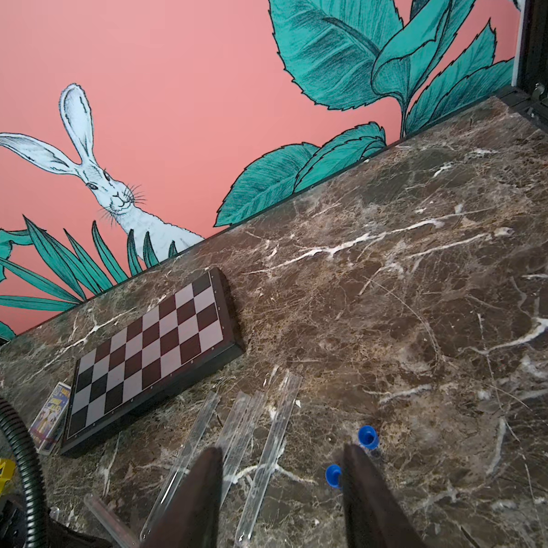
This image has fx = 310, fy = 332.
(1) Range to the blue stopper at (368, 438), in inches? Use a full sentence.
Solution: From the lens, the blue stopper at (368, 438) is about 11 in away.
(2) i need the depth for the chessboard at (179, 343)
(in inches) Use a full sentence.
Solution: The chessboard at (179, 343) appears at a camera distance of 16 in.
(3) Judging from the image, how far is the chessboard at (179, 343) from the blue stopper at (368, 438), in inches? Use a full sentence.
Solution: Between the chessboard at (179, 343) and the blue stopper at (368, 438), the distance is 10 in.
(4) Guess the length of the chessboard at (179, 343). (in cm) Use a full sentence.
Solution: The physical length of the chessboard at (179, 343) comes to roughly 28 cm.
